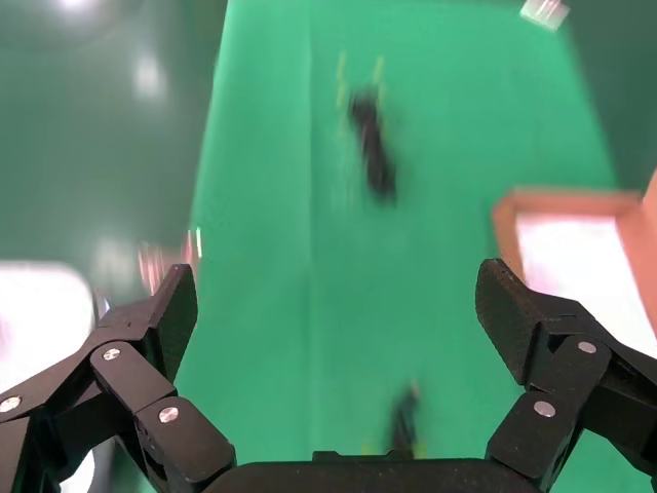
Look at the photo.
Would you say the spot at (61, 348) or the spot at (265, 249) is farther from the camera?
the spot at (265, 249)

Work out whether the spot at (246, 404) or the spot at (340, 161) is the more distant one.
the spot at (340, 161)

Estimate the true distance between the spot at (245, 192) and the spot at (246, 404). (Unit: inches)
10.3 inches

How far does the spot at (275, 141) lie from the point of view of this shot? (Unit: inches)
24.4 inches

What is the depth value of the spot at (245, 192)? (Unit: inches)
22.7 inches

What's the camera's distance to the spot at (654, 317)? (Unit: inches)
22.8 inches

